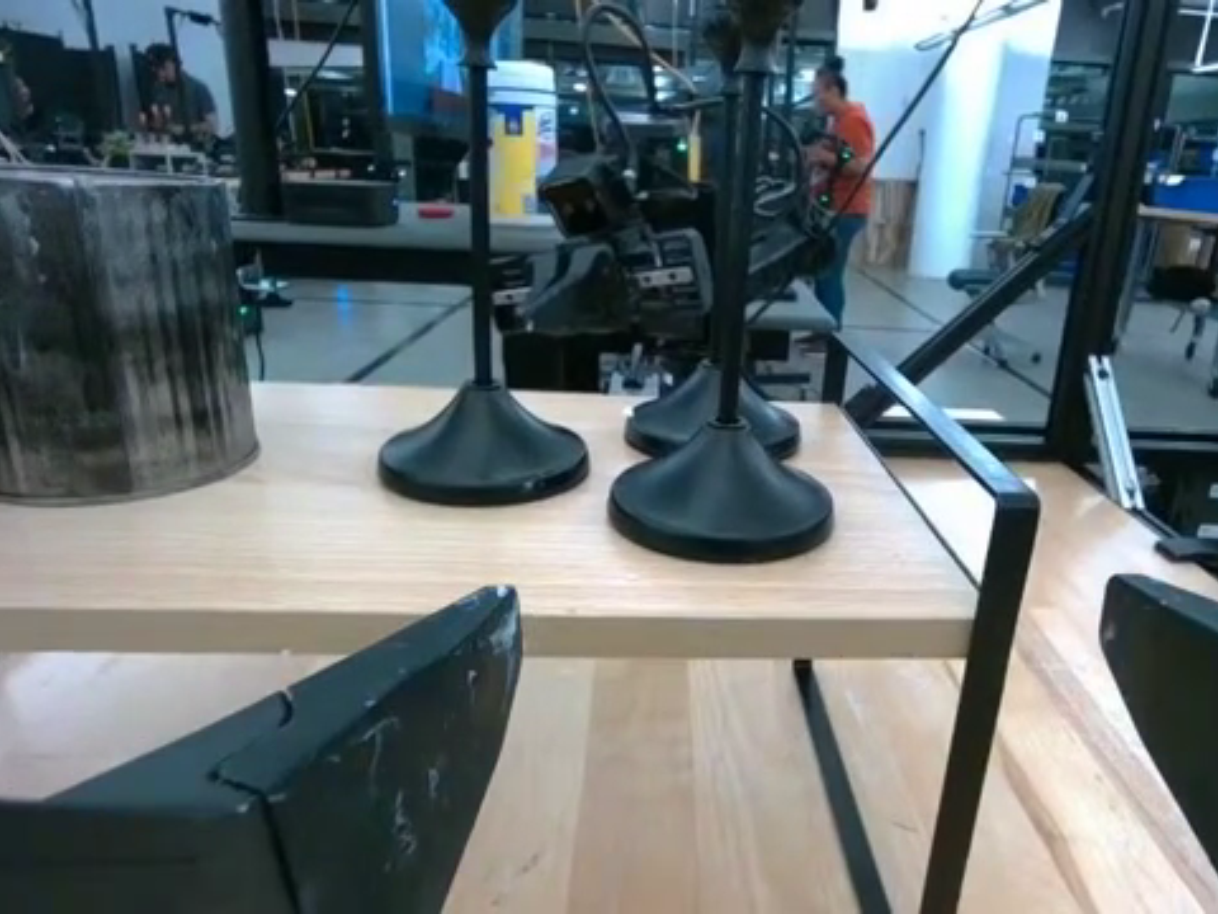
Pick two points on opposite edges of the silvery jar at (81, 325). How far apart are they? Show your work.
Real span: about 8.8 cm
Edge pixels: (62, 169), (104, 501)
Span in pixels = sqrt((104 - 62)^2 + (501 - 169)^2) = 335 px
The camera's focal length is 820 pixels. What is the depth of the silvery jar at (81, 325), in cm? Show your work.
Depth = focal length * real span / span in pixels = 820 * 8.8 / 335 = 21.5 cm
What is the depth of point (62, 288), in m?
0.21
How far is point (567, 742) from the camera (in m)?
0.37
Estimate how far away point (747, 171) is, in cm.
21.6
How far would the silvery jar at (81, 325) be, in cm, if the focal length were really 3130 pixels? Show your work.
Depth = focal length * real span / span in pixels = 3130 * 8.8 / 335 = 82.2 cm
